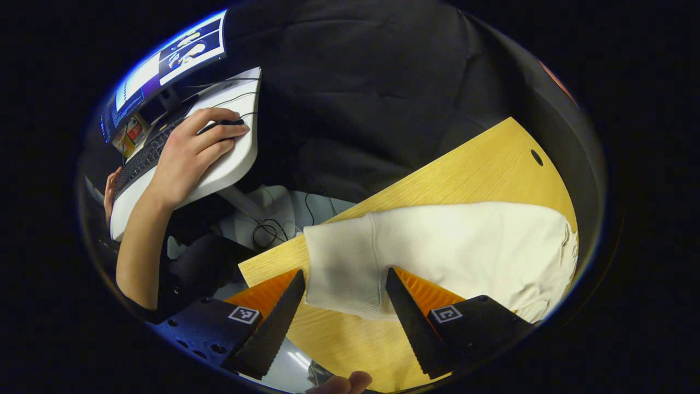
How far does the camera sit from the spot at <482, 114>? 47.1 cm
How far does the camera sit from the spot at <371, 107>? 58.0 cm
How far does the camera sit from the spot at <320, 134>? 76.8 cm
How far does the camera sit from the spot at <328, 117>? 65.1 cm
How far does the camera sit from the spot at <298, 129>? 73.0 cm
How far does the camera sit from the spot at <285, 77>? 43.6 cm
